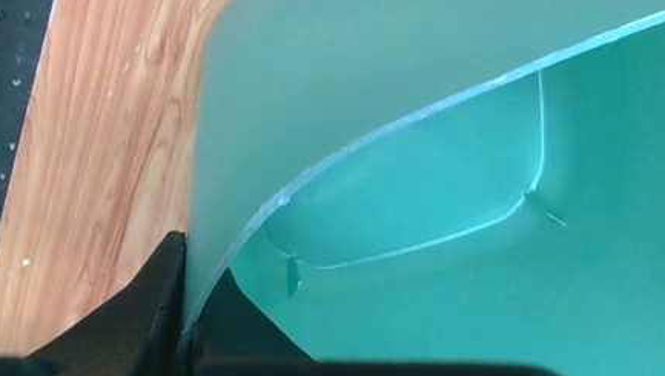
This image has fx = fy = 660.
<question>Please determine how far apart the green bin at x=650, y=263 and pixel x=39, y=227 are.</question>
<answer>It comes to 11.5 inches.</answer>
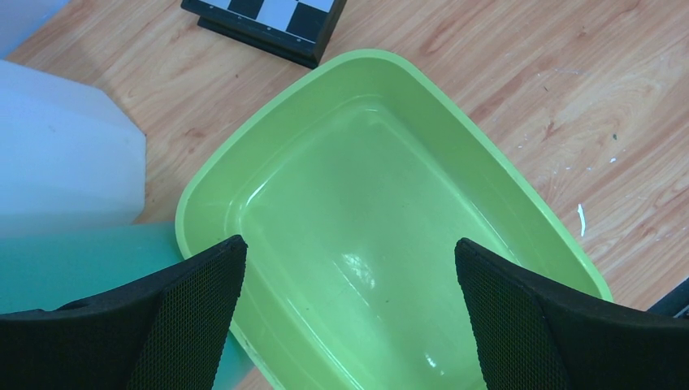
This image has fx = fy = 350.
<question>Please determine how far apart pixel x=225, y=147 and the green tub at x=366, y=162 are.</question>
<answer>It comes to 5.9 inches.</answer>
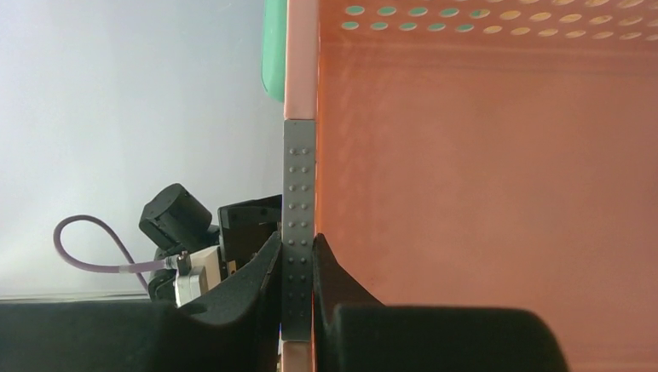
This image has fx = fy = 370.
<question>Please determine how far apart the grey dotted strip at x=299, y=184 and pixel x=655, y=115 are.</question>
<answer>It comes to 9.3 inches.</answer>
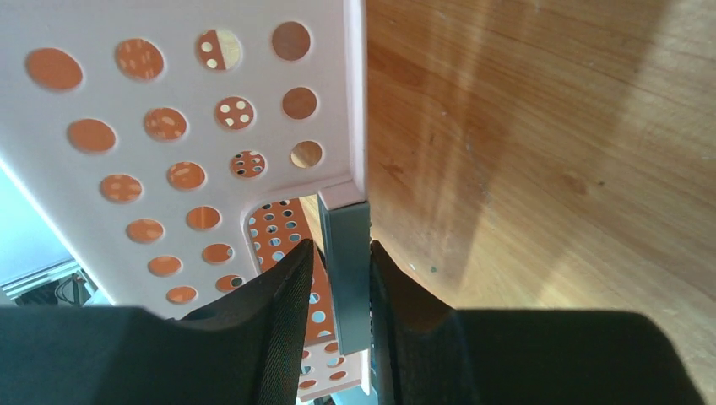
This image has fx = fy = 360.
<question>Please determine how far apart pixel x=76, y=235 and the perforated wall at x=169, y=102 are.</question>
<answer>It comes to 1.9 inches.</answer>
